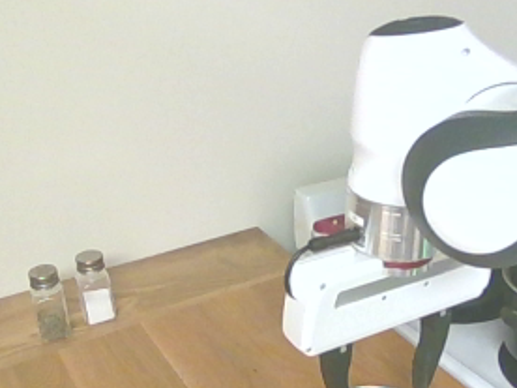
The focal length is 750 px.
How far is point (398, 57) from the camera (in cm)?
51.7
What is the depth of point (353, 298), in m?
0.595
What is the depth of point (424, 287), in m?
0.632
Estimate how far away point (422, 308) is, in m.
0.641
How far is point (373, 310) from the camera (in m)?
0.609
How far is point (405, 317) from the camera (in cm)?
63.4
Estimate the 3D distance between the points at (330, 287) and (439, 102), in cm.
16.2
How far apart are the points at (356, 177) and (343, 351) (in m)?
0.149
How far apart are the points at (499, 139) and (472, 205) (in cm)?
4.0
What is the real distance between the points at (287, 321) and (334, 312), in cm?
3.9
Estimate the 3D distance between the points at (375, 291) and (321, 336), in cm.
5.8
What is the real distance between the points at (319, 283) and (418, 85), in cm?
16.5
